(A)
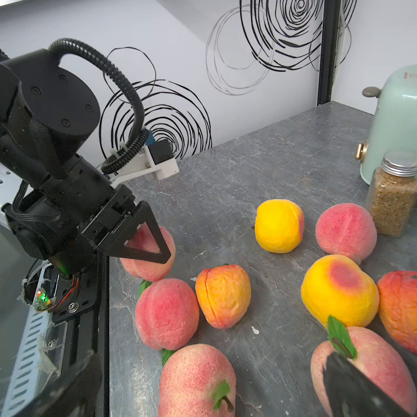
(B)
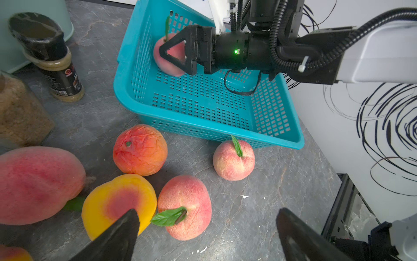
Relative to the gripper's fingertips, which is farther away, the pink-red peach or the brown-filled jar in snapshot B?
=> The brown-filled jar.
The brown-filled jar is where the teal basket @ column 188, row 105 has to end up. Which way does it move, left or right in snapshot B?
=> Left.
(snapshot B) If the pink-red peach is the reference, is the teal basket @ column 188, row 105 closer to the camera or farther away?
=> Farther.
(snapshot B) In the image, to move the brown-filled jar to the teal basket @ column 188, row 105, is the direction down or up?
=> Down.
